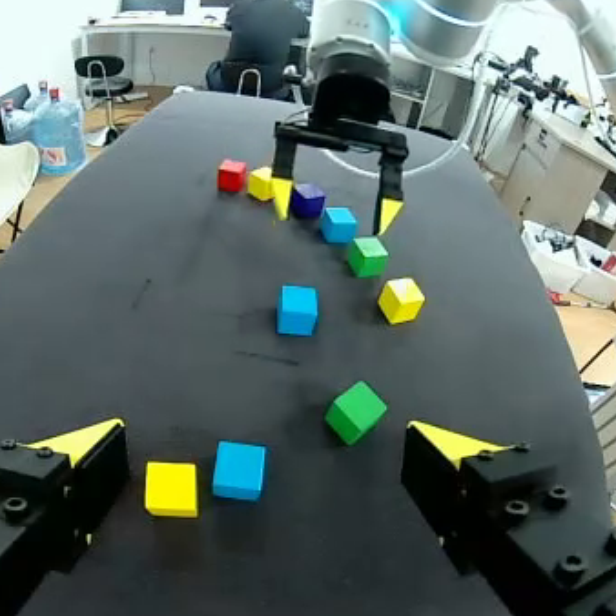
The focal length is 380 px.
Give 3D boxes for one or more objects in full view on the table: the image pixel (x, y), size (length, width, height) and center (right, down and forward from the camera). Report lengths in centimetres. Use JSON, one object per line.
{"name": "blue cube", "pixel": [239, 467], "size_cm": [3.4, 2.9, 2.9], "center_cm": [-4.3, 11.1, 23.1]}
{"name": "green cube", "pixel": [358, 409], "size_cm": [3.4, 3.1, 2.9], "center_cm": [3.5, 8.2, 27.9]}
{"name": "blue cube", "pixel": [297, 305], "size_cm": [3.2, 3.0, 3.0], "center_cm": [-1.1, 0.6, 33.7]}

